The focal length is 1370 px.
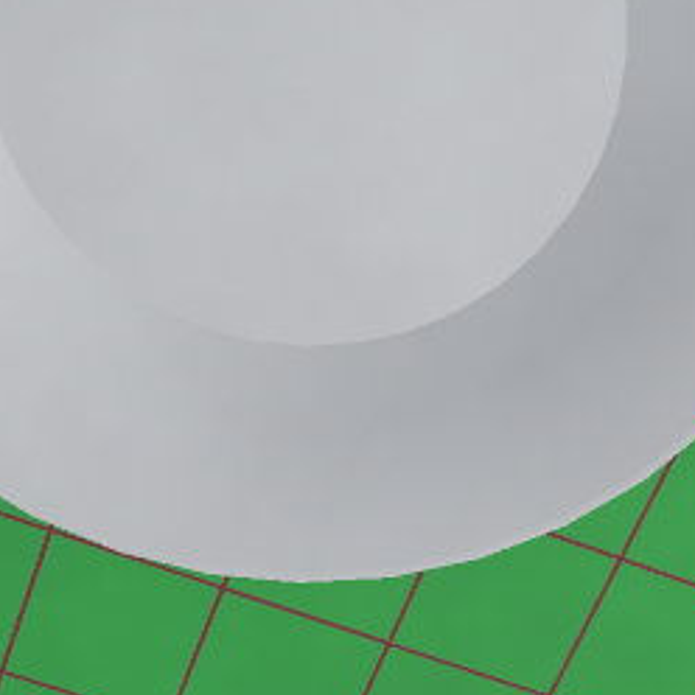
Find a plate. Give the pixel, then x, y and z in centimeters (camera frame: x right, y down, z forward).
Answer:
(290, 12), at (-1.2, -7.3, 29.8)

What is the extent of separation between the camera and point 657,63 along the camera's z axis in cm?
29.5

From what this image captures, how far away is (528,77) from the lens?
300 mm

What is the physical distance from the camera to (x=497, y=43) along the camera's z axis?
11.71 inches

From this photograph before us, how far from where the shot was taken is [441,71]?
0.986 ft

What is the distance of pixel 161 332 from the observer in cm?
32.7

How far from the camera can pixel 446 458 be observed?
1.067 feet

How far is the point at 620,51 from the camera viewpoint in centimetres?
29.6
